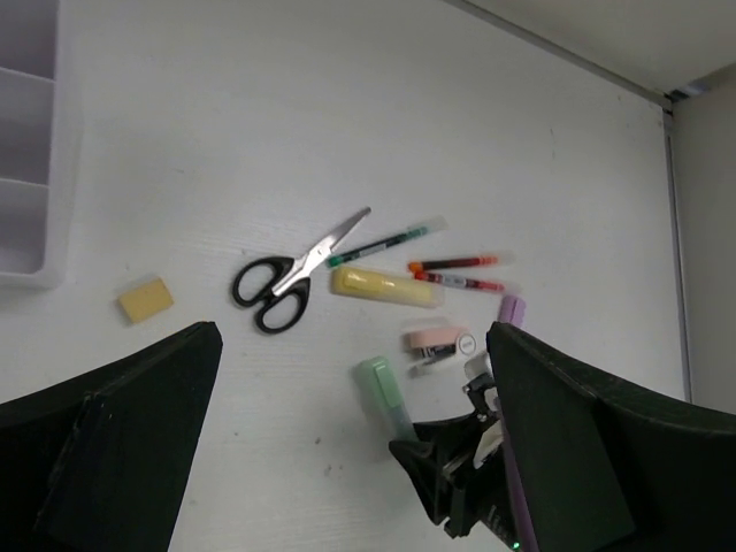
Is the tan eraser at pixel (145, 299) less than 0.13 meters out from the lens?
A. No
B. Yes
A
I want to know how far the purple marker at pixel (512, 308) is from the camera.
A. 0.501 meters
B. 0.839 meters
A
From where this photo was taken, how far away is the spot at (359, 299)?
A. 0.260 meters
B. 0.691 meters
C. 0.424 meters
C
Which is the more distant of the spot at (75, 225) and the black-handled scissors at pixel (282, 277)?
A. the spot at (75, 225)
B. the black-handled scissors at pixel (282, 277)
B
Based on this photo, what's the distance between the spot at (211, 523) and the tan eraser at pixel (145, 299)?
A. 0.178 meters
B. 0.111 meters
C. 0.285 meters
A
The green pen at pixel (380, 244) to the spot at (23, 159), how far?
A. 0.283 meters
B. 0.419 meters
C. 0.619 meters
D. 0.192 meters
A
Find out if the green pen at pixel (380, 244) is farther than 0.5 meters from the camera
A. Yes
B. No
B
How far from the camera would you say the yellow marker at pixel (385, 286) is?
A. 0.276 meters
B. 0.423 meters
C. 0.648 meters
D. 0.181 meters
B
